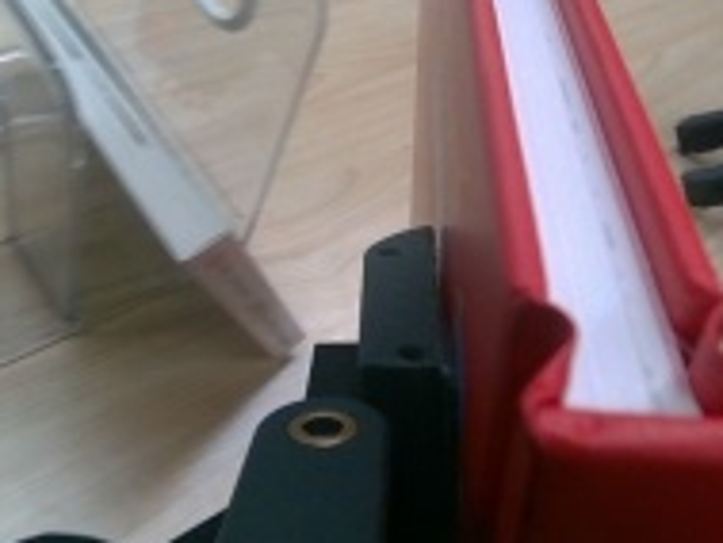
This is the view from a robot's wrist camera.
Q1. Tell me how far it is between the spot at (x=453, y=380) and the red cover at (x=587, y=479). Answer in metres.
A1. 0.033

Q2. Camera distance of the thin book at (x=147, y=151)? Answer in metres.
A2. 0.230

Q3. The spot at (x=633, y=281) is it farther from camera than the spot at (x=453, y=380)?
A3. no

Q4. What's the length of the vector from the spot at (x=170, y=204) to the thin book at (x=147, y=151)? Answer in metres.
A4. 0.017

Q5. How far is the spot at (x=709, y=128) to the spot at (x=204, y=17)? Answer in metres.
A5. 0.328

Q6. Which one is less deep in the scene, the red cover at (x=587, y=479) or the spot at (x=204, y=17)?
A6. red cover at (x=587, y=479)

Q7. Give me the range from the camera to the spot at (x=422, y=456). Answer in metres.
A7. 0.083

